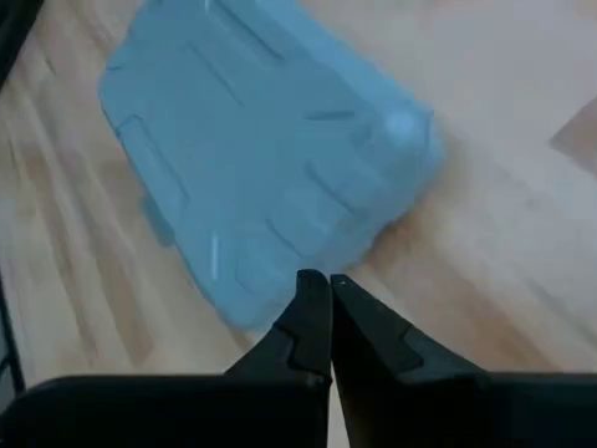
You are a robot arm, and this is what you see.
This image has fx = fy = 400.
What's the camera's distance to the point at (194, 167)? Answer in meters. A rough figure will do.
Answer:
0.19
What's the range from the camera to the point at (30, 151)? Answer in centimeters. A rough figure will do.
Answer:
42
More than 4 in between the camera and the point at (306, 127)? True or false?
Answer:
True.
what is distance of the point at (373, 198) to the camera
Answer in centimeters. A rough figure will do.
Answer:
14
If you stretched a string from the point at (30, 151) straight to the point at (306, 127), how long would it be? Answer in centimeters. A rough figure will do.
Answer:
39
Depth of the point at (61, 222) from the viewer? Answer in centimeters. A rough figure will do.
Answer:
36
